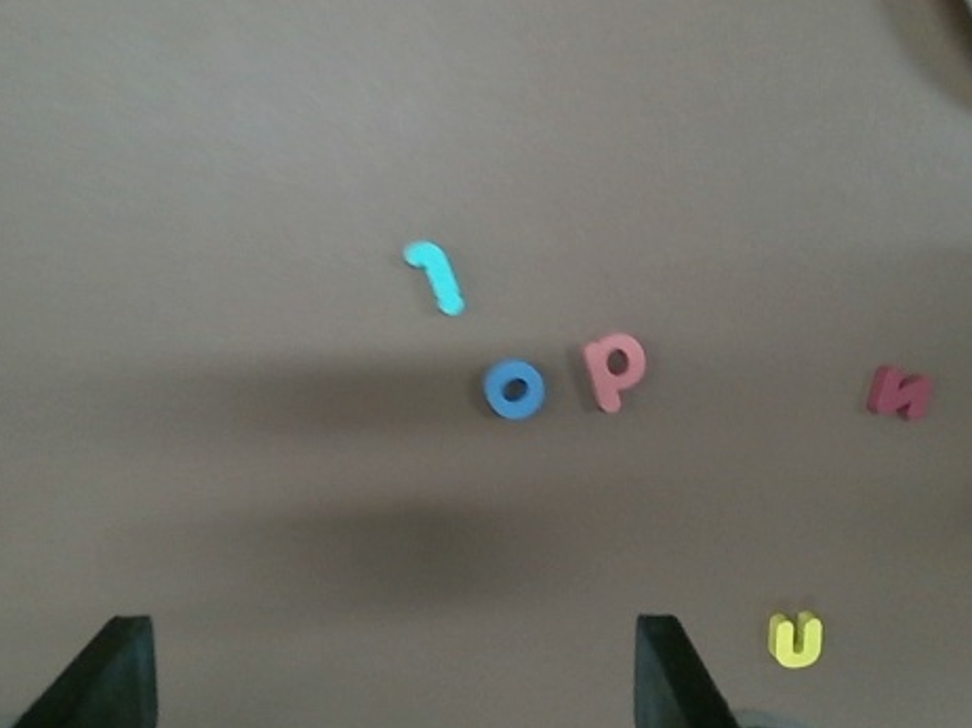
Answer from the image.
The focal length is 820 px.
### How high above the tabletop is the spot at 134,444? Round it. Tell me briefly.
Measured up from the tabletop, the spot at 134,444 is at 0.00 metres.

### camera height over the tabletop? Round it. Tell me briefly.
The lens's height over the tabletop is 0.34 metres.

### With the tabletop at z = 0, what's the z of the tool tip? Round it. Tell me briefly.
The tool tip's height over the tabletop is 0.19 metres.

